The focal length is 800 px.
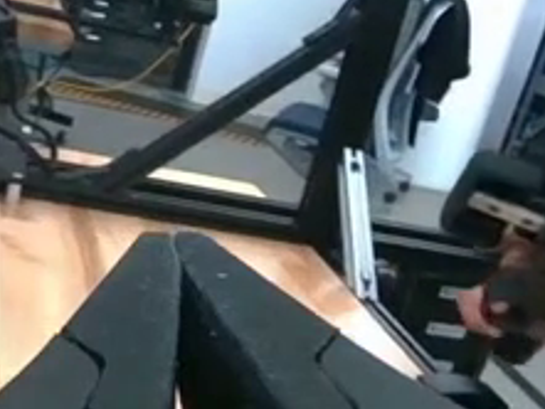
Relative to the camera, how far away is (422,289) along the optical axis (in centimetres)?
87.0

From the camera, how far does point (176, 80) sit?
12.122ft

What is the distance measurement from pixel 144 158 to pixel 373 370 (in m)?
0.683

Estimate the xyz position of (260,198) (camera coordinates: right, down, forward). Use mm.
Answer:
(-16, -7, 851)

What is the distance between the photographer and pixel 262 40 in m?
3.738

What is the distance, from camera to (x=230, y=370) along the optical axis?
7.6 cm

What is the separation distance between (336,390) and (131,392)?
0.053ft

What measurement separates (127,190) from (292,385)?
0.694 m

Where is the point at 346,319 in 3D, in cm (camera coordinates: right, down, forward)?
(5.5, 9.0, 67.4)

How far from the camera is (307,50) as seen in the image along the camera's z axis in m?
0.747

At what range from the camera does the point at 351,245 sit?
2.497 feet

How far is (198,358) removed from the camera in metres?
0.087

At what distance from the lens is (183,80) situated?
12.141 ft

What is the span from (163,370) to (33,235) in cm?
60.0

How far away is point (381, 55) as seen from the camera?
0.770 metres

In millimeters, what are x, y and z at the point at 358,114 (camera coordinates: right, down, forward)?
(78, -87, 787)
